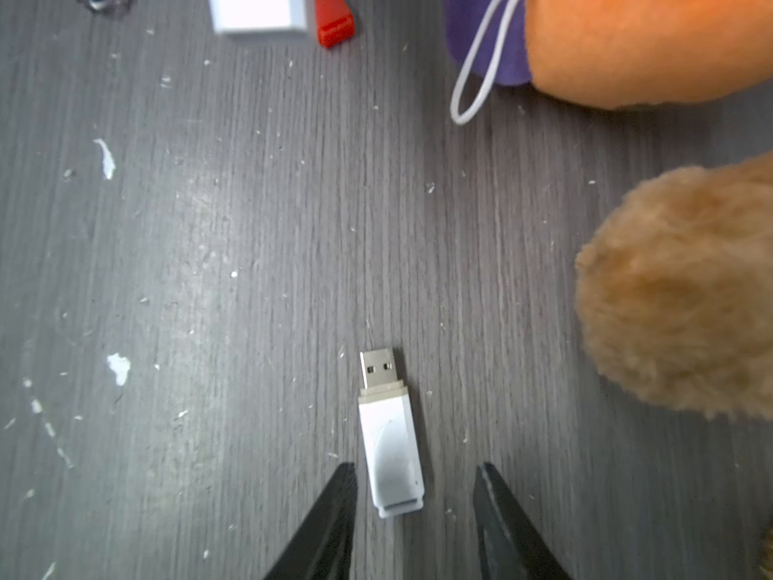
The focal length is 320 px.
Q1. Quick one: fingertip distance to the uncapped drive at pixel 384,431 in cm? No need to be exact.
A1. Around 2 centimetres

